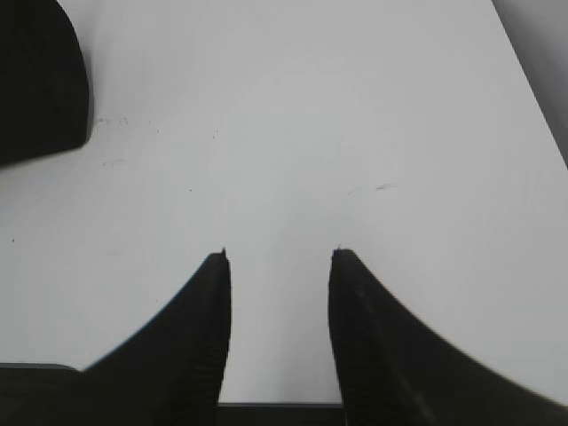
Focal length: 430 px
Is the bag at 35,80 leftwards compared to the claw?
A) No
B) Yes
B
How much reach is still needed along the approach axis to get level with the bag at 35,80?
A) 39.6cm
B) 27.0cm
B
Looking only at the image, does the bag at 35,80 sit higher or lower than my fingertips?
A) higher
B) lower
A
